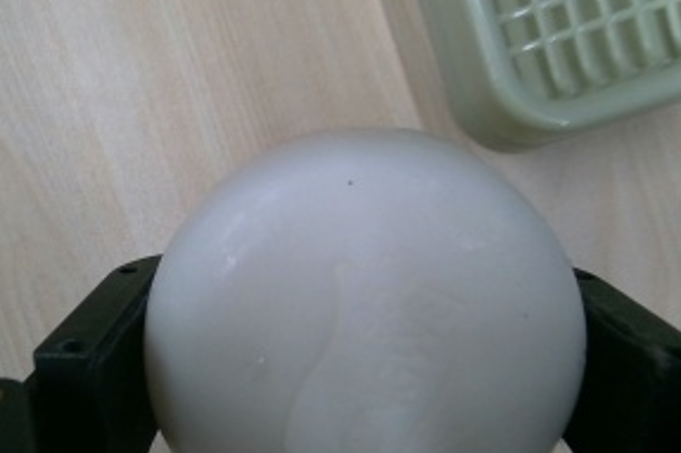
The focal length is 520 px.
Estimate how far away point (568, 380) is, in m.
0.071
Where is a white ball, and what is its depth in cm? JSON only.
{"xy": [368, 340], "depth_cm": 6.5}
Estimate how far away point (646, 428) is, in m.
0.067
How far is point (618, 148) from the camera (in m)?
0.164
